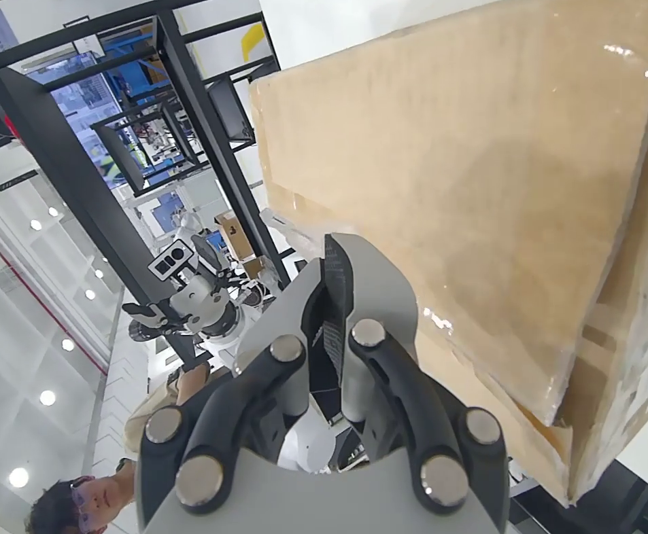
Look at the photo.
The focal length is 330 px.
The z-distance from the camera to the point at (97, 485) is 92 centimetres.
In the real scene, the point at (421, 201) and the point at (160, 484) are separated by 12 centimetres, point to point.
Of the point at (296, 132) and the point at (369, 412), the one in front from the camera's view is the point at (369, 412).
